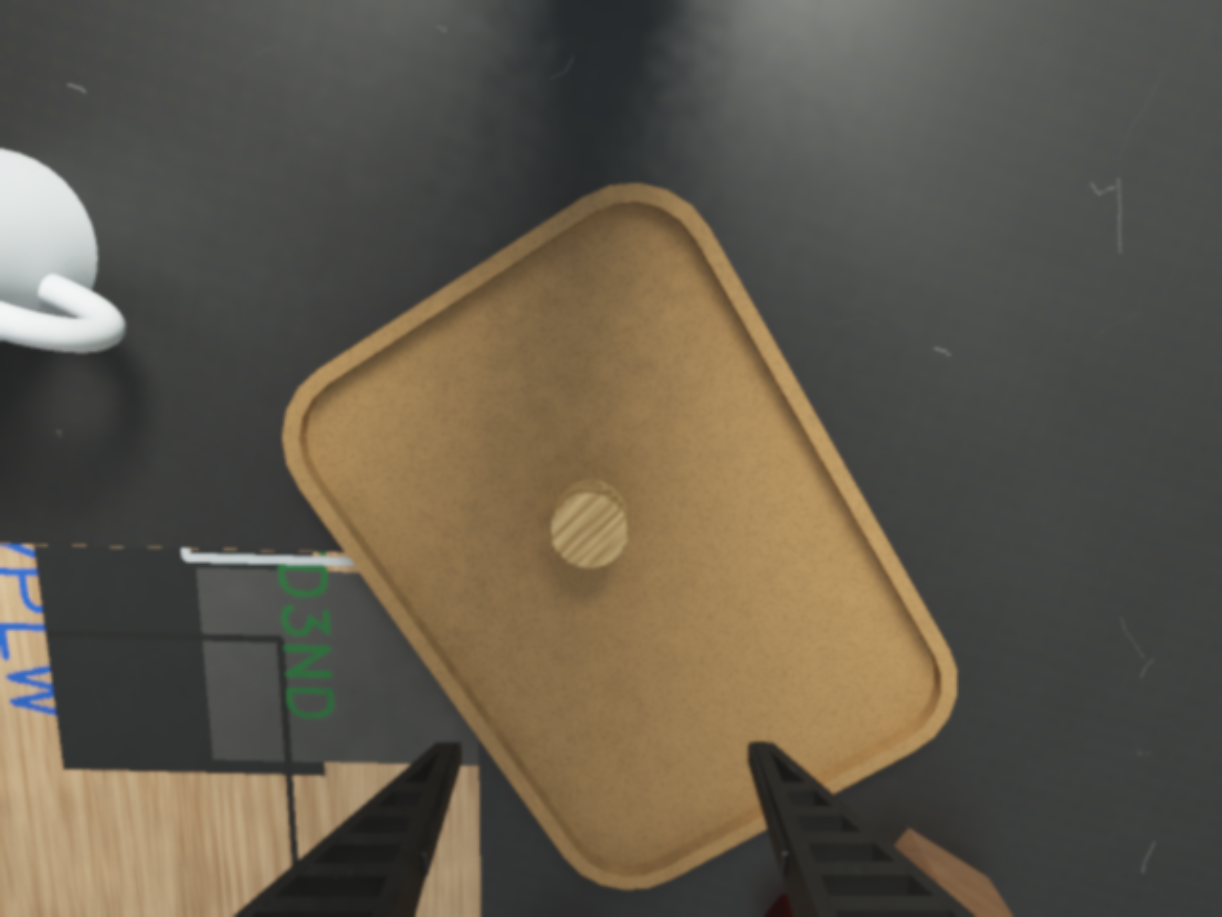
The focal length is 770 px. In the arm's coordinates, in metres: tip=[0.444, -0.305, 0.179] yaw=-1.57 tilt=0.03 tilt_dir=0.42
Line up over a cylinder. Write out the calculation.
Cylinder: at (589, 524)
Going straight down, the gripper lands at: (608, 557)
Error right in the picture ~ -0.007 m
Error up in the picture ~ 0.020 m
Picture right, in the arm's axes = (cos(yaw), sin(yaw)) = (cos(-1.57), sin(-1.57)) = (0.001, -1.000)
Picture up, in the arm's axes = (-sin(yaw), cos(yaw)) = (1.000, 0.001)
Move = error right * picture right + error up * picture up = -0.007 * (0.001, -1.000) + 0.020 * (1.000, 0.001) = (0.020, 0.007) m
Target = tip + move = (0.444, -0.305) + (0.020, 0.007) = (0.464, -0.298) m
Length of the move = sqrt(0.020**2 + 0.007**2) = 0.021 m
Lined up before moving (within 0.02 m)? 0.021 >= 0.02, so no
